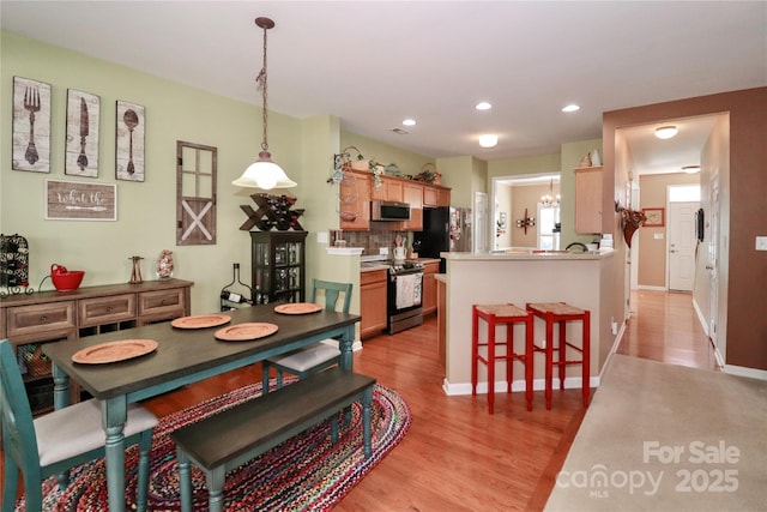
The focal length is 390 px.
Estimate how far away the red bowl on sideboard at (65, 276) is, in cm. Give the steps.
Edges: (50, 275), (84, 275)
Real size ≈ 24.5 cm
Apparent size = 84 − 50 = 34 px
Depth = focal length × real size ÷ apparent size = 390 × 24.5 ÷ 34 = 281.0 cm
